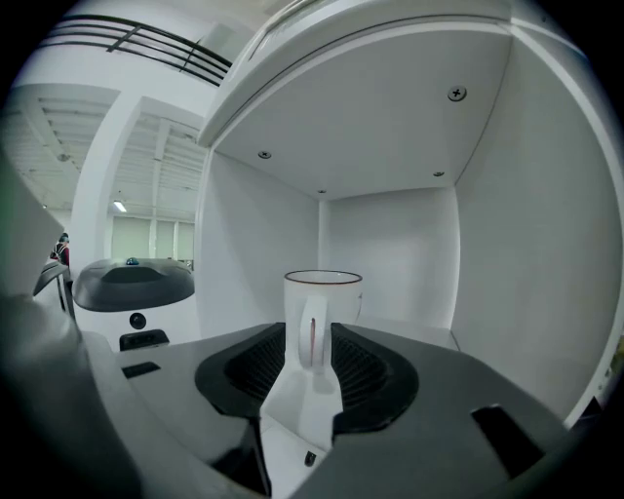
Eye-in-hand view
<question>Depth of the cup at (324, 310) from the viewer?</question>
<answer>Approximately 105 mm.</answer>
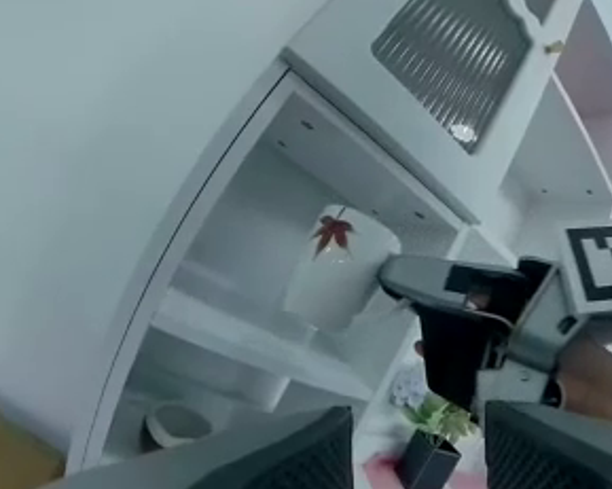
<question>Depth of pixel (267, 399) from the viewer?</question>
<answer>Approximately 566 mm.</answer>
